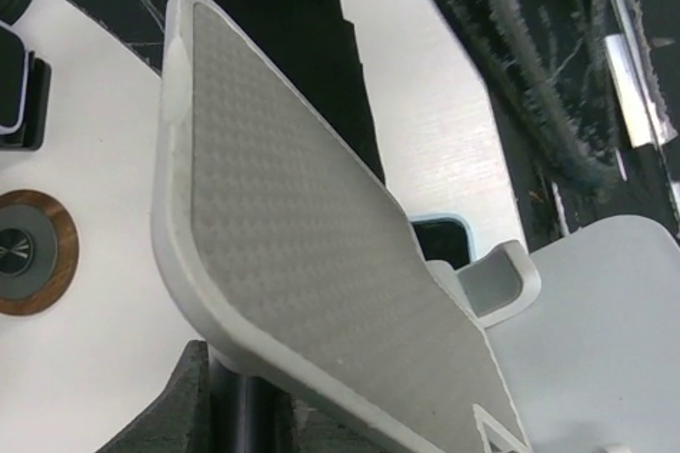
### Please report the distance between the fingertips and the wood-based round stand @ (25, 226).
34.7 centimeters.

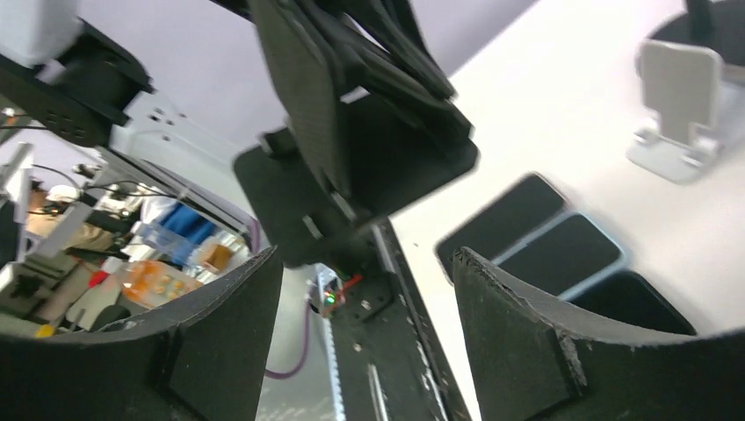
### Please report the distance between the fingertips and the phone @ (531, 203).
31.1 centimeters.

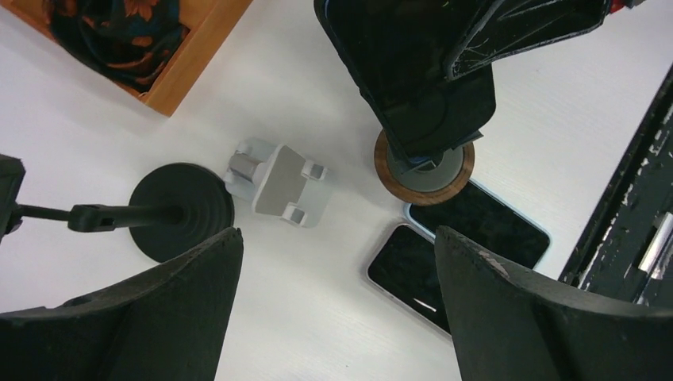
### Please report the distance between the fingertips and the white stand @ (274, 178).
14.7 centimeters.

